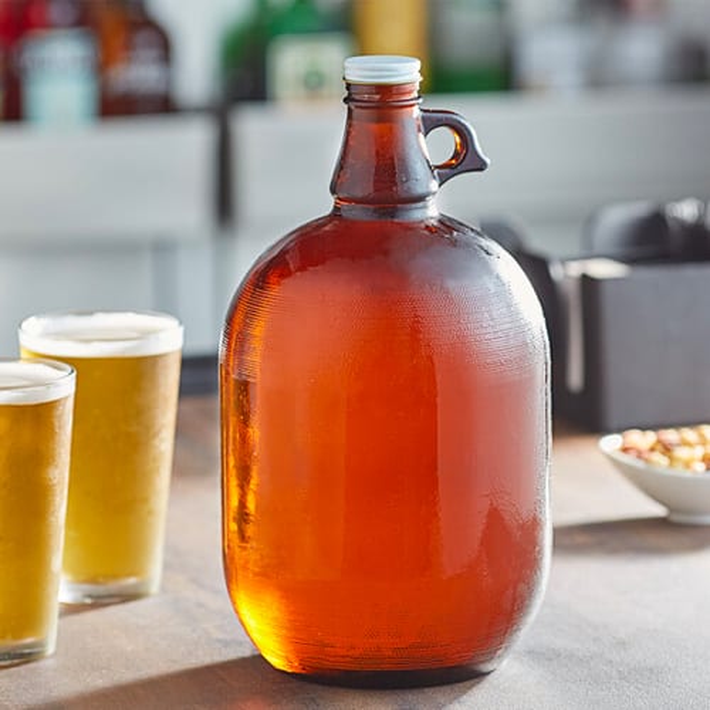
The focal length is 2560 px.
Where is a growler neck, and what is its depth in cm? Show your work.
Location: (384, 155)
Edge pixels: (382, 84), (385, 217)
Size in pixels = sqrt((385 - 382)^2 + (217 - 84)^2) = 133 px
True size ≈ 6.9 cm
Depth = focal length * true size / size in pixels = 2560 * 6.9 / 133 = 132.8 cm
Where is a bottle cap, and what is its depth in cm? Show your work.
Location: (382, 70)
Edge pixels: (345, 68), (419, 68)
Size in pixels = 419 - 345 = 74 px
True size ≈ 3.8 cm
Depth = focal length * true size / size in pixels = 2560 * 3.8 / 74 = 131.5 cm
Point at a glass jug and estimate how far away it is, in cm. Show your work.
Location: (386, 419)
Edge pixels: (382, 683), (391, 57)
Size in pixels = sqrt((391 - 382)^2 + (683 - 57)^2) = 626 px
True size ≈ 32.2 cm
Depth = focal length * true size / size in pixels = 2560 * 32.2 / 626 = 131.7 cm
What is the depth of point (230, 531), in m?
1.357
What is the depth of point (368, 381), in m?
1.298
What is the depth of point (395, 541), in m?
1.309
